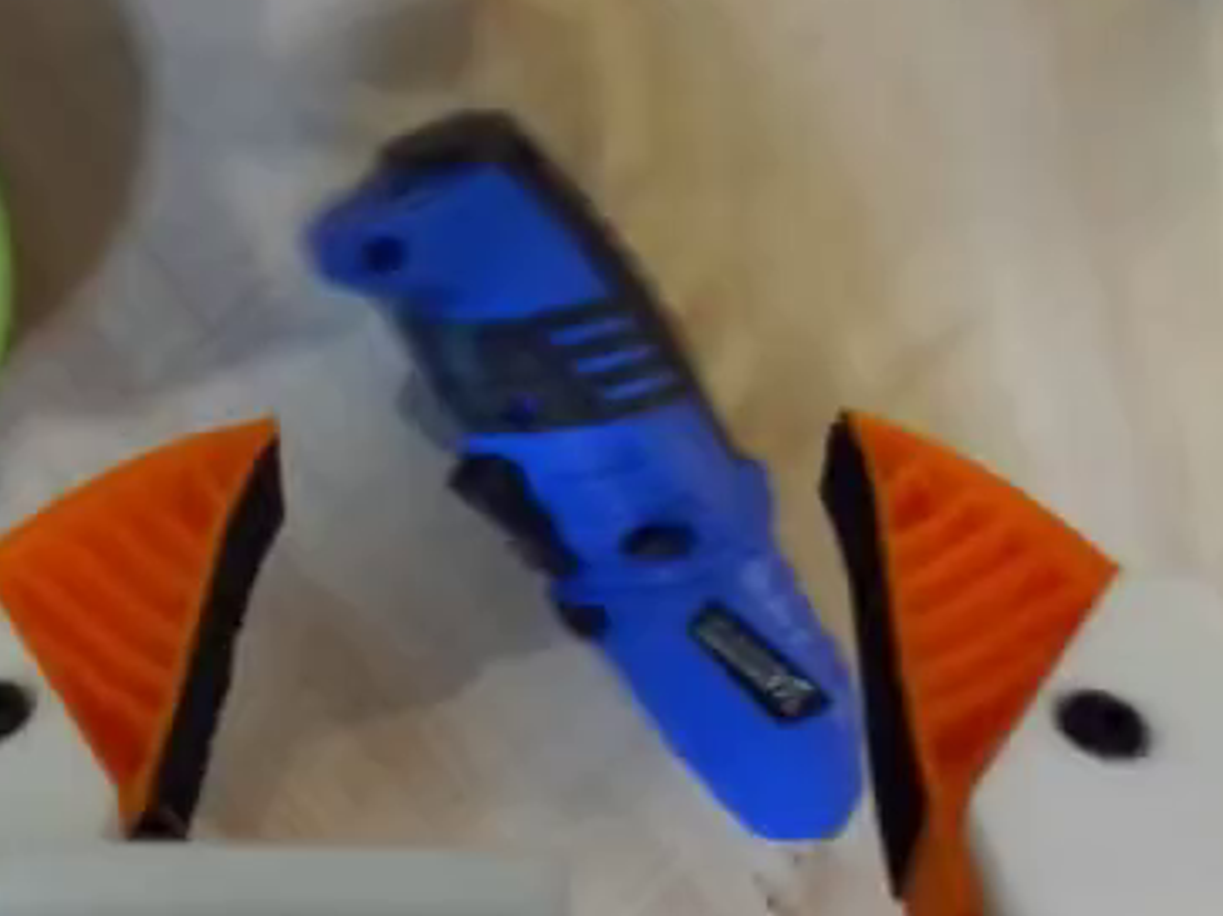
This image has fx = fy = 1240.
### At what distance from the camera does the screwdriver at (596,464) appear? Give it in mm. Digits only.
230

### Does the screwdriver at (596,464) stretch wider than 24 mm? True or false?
True

